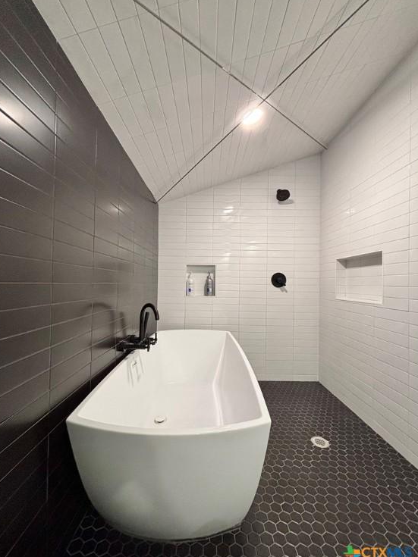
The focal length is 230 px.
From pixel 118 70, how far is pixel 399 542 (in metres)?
2.57

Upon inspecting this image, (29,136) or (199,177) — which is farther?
(199,177)

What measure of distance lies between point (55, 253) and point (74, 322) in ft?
1.11

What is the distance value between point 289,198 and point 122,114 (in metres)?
2.21

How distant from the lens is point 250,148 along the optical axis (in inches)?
91.5

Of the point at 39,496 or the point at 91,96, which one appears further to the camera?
the point at 91,96

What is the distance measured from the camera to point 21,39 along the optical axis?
0.73 meters

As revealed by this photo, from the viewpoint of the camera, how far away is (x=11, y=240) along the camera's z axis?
2.22 ft

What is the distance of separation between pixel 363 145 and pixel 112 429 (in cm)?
277

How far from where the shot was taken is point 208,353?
2513mm

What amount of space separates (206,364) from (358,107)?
2883 millimetres

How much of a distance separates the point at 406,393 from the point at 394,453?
449 millimetres

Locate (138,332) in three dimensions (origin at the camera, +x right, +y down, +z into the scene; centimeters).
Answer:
(-66, 50, 212)

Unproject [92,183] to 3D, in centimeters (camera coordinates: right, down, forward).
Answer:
(-62, -50, 122)

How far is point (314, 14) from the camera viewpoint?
1.20 metres

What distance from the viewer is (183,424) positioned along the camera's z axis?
5.38ft

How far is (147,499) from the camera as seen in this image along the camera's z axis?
0.81 metres

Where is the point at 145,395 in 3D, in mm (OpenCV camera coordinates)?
(-498, 917, 1763)

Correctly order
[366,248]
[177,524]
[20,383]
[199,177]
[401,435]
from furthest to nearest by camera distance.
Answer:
[199,177], [366,248], [401,435], [177,524], [20,383]

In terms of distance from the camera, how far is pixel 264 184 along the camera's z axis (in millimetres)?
2983

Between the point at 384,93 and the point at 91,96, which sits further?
the point at 384,93

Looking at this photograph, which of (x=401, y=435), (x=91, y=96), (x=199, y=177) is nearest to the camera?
(x=91, y=96)

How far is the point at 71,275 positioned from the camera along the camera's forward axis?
1012 mm
